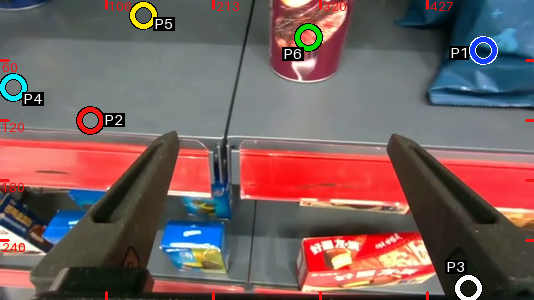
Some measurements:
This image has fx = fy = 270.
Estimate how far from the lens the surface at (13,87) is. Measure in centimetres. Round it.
about 26 cm
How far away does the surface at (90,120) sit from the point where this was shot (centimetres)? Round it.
about 23 cm
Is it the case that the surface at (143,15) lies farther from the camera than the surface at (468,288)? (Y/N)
Y
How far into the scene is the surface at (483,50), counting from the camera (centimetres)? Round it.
about 23 cm
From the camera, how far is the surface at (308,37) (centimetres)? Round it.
about 23 cm
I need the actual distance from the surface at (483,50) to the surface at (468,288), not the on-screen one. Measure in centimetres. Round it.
about 23 cm
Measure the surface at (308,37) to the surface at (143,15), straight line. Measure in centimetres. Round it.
about 23 cm
